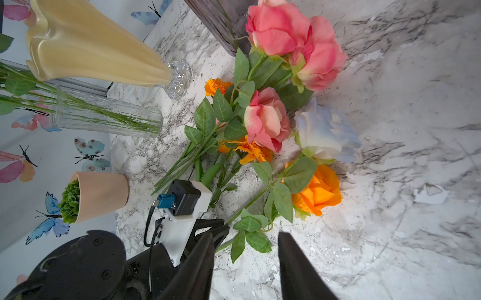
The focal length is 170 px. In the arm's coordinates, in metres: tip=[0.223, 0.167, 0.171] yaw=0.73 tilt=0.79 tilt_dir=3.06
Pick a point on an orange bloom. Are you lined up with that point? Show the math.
Orange bloom: pixel (321, 194)
Going straight down, the gripper lands at: (303, 203)
Offset right in the picture ≈ 0.020 m
Offset up in the picture ≈ 0.010 m
Picture right, in the arm's axes = (cos(yaw), sin(yaw)) = (cos(0.73), sin(0.73)) = (0.745, 0.667)
Picture up, in the arm's axes = (-sin(yaw), cos(yaw)) = (-0.667, 0.745)
Move = offset right × picture right + offset up × picture up = 0.020 × (0.745, 0.667) + 0.010 × (-0.667, 0.745) = (0.008, 0.021) m
Goal = tip + move = (0.223, 0.167) + (0.008, 0.021) = (0.231, 0.188) m
Length of the move = √(0.008² + 0.021²) = 0.022 m
Lined up (within 0.02 m)? 0.022 ≥ 0.02, so no
